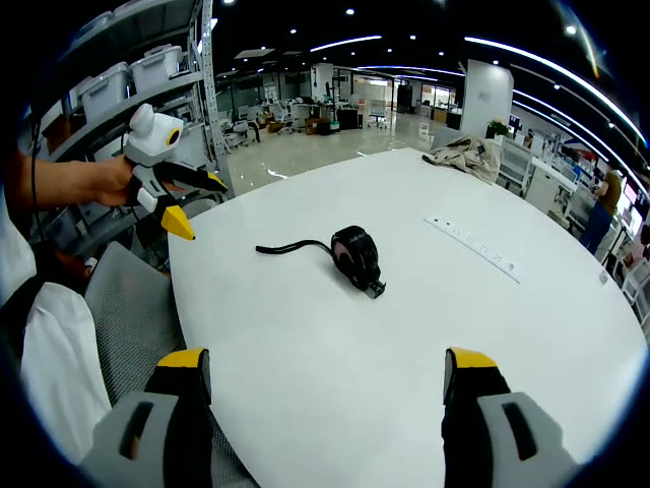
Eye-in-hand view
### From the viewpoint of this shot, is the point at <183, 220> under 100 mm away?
no

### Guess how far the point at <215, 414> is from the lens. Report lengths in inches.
7.7

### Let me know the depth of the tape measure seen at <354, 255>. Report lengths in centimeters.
32.0

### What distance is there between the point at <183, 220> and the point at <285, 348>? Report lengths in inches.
8.5

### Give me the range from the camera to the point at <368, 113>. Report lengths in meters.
4.830

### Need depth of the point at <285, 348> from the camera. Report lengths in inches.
11.0

